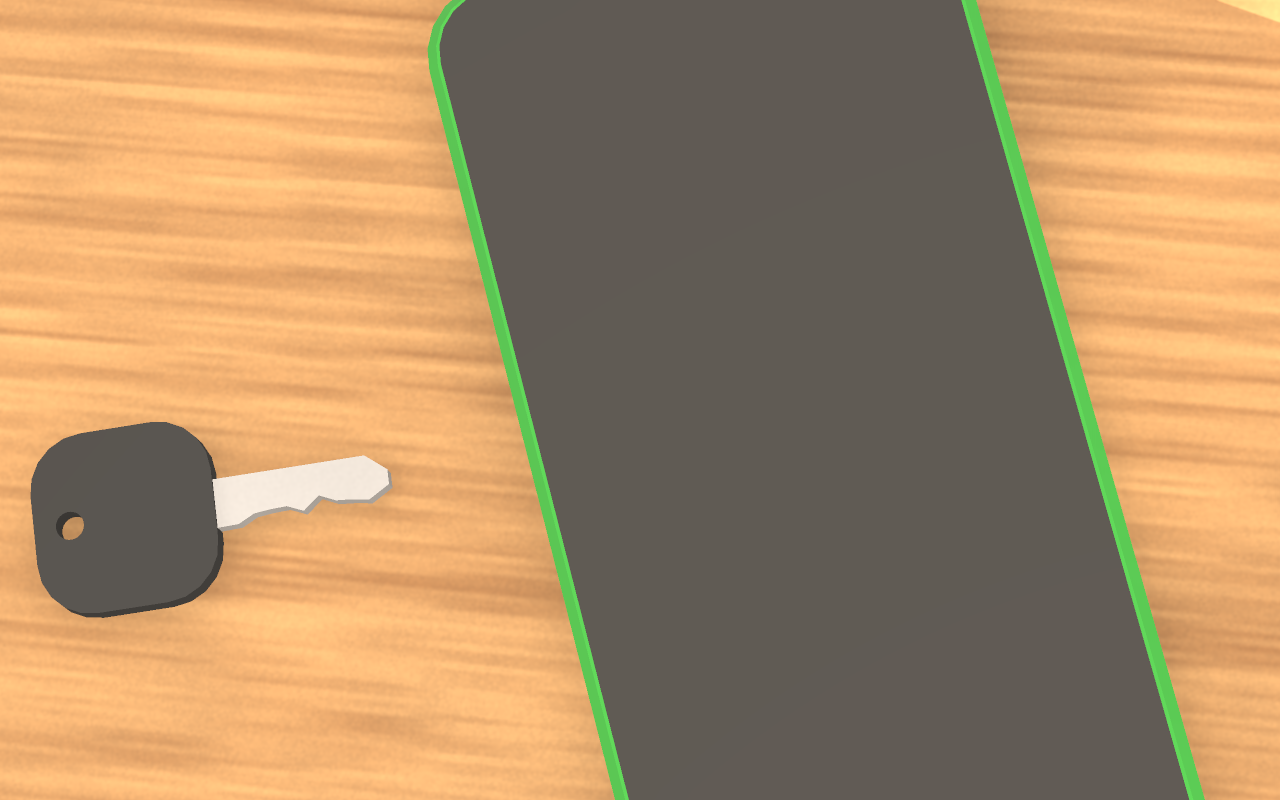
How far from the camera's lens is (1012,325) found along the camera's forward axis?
678 mm

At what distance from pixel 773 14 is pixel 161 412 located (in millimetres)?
102

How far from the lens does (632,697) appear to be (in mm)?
674

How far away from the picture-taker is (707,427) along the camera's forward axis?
2.235ft

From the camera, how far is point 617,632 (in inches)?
26.64

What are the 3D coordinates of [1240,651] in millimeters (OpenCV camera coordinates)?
(81, 34, 672)

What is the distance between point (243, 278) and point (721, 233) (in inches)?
2.74

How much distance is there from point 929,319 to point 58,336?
125 mm

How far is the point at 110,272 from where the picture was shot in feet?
2.32

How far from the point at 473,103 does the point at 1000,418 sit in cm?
8.7

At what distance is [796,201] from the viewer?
68.7 centimetres

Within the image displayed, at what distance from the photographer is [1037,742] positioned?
665mm

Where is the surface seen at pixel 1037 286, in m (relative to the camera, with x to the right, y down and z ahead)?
(0.054, -0.015, 0.679)

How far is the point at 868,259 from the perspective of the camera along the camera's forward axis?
0.68 metres

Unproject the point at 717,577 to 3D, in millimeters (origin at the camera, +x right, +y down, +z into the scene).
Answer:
(11, 24, 676)

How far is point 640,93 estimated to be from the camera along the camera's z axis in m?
0.69

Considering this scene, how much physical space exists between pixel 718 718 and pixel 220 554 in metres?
0.07

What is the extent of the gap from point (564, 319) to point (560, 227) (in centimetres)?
1.3
